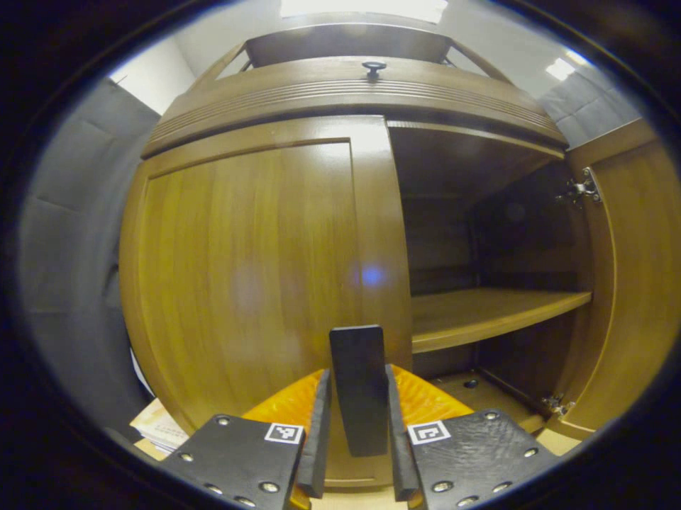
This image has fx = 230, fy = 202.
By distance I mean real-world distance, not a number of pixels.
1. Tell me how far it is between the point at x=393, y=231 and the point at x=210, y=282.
6.2 inches
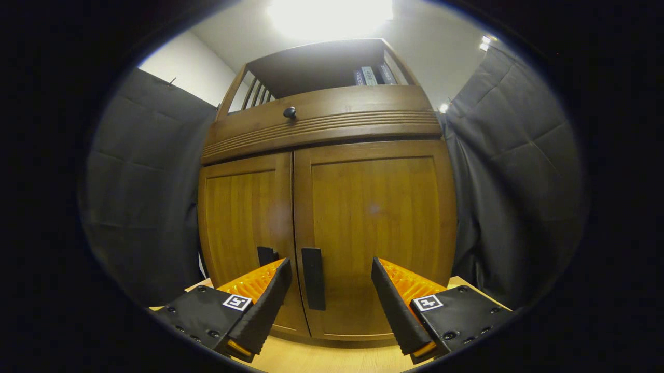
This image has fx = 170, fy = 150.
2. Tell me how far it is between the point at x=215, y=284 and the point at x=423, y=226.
20.7 inches
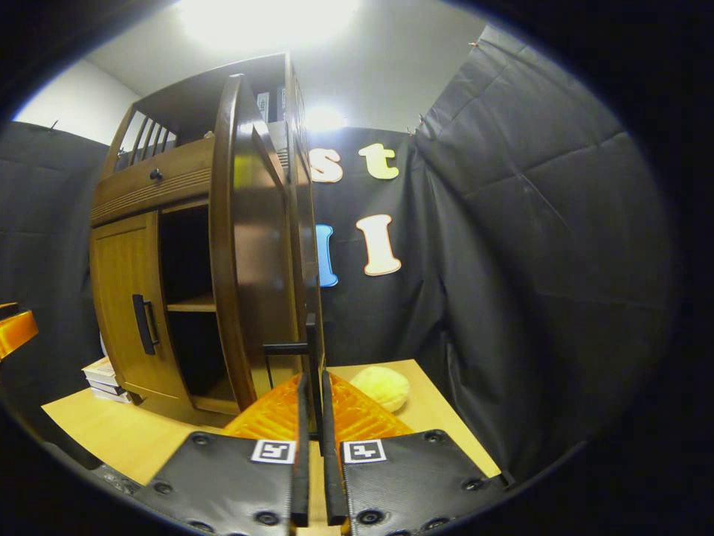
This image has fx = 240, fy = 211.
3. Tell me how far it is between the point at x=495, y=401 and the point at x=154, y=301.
43.9 inches
